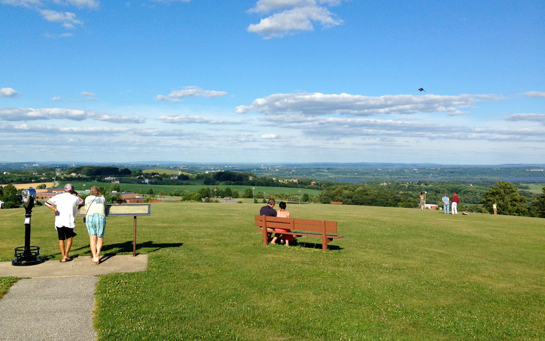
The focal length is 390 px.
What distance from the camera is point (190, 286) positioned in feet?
26.8

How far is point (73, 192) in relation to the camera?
1015cm

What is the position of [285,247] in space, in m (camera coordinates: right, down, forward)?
(0.44, 2.52, 12.81)

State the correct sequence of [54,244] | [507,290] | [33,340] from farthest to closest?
[54,244], [507,290], [33,340]

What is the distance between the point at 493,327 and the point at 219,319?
451 cm

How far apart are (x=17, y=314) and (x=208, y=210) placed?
21047 mm

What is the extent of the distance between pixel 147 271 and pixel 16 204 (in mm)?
56384

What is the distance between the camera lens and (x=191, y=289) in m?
7.96

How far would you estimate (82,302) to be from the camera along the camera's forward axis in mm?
6988

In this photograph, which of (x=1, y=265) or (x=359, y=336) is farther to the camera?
(x=1, y=265)

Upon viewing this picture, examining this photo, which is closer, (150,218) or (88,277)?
(88,277)

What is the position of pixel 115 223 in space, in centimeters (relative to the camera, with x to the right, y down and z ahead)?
(-746, 251, 1852)

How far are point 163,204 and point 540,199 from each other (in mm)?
47957

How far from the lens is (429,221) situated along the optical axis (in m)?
22.3

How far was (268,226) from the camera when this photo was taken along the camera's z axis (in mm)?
13078

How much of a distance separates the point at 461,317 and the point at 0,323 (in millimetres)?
7504

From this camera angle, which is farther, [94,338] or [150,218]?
[150,218]

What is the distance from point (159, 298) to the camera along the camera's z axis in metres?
7.33

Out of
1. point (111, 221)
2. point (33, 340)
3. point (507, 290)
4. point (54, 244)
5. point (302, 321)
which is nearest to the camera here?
point (33, 340)

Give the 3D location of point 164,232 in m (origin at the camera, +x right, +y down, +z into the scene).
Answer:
(-4.37, 2.51, 15.80)

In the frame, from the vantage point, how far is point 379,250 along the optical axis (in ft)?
42.2

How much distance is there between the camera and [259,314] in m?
6.69

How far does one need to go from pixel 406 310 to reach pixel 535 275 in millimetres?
5111
